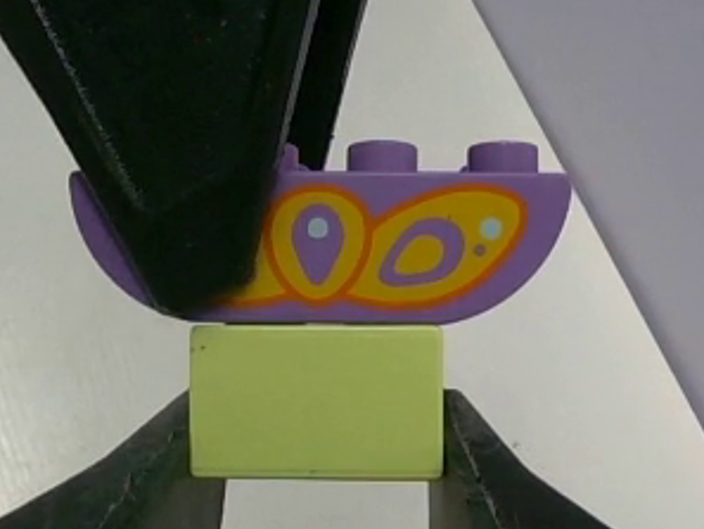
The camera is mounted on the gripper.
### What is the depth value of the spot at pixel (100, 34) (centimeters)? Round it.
11 centimeters

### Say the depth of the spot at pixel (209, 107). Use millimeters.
108 millimeters

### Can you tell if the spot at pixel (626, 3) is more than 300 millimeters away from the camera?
yes

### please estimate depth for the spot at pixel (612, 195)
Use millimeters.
643 millimeters

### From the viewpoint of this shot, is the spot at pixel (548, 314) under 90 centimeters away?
yes

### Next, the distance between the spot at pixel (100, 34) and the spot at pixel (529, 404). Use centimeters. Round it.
47 centimeters

